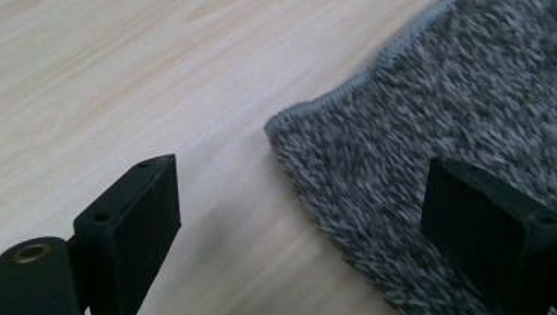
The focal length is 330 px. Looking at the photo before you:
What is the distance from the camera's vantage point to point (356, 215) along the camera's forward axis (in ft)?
0.339

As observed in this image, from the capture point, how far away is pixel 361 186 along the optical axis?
109 mm

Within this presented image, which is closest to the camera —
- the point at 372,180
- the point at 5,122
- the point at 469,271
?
the point at 469,271

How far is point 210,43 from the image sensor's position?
0.146 m

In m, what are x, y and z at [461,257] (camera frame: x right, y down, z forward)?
(0.044, 0.024, 0.079)

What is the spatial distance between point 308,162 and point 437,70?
6.9 centimetres

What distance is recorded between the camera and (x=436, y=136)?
0.395ft

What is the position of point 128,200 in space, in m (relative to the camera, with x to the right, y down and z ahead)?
(-0.032, 0.009, 0.069)

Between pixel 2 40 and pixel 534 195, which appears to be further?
pixel 2 40

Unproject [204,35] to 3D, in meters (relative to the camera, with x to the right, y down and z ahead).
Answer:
(-0.033, -0.055, 0.147)

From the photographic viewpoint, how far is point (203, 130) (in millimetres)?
132

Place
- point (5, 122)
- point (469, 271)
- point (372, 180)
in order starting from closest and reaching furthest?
point (469, 271), point (372, 180), point (5, 122)

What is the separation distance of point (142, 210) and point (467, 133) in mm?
113

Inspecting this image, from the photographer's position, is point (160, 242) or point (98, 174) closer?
point (160, 242)

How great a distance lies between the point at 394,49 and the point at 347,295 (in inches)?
3.88

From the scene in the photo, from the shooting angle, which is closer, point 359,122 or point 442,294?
point 442,294

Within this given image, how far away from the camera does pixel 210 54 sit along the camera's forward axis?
0.473 feet

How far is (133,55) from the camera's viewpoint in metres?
0.144

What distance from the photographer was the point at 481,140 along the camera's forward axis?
0.396 ft

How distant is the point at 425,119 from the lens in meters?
0.123

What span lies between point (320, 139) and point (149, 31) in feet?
0.311

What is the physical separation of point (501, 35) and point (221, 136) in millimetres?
126

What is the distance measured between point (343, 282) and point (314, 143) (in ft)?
0.159
